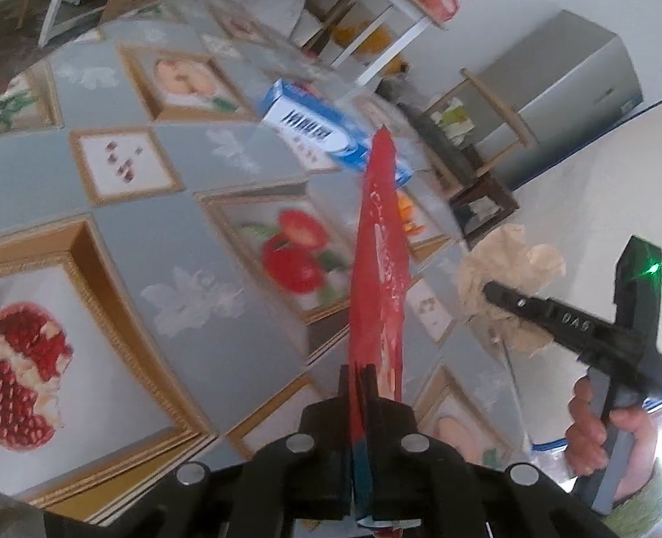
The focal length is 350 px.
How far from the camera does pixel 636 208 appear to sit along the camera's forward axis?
1249mm

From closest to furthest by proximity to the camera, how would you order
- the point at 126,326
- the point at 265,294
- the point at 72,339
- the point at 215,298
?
1. the point at 72,339
2. the point at 126,326
3. the point at 215,298
4. the point at 265,294

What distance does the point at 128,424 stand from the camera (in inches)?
4.67

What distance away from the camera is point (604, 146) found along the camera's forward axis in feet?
4.92

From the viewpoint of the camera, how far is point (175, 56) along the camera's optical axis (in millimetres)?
294

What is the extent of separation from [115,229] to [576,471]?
1.173ft

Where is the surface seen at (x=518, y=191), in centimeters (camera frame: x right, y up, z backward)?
(113.4, 48.9, -188.6)

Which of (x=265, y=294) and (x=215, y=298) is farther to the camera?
(x=265, y=294)

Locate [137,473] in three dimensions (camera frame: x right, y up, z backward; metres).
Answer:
(-0.082, -0.081, -0.109)

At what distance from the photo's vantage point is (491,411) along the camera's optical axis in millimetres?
302

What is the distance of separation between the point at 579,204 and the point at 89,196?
2.03 metres

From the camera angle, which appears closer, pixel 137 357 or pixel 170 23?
pixel 137 357

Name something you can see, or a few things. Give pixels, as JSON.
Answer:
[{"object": "flat red snack bag", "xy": [380, 269]}]

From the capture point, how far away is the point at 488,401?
1.011 ft

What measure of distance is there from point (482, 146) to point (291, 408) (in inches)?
80.36

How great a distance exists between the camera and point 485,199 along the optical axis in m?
1.54

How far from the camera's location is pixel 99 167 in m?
0.17

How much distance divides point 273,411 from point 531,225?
1959 millimetres
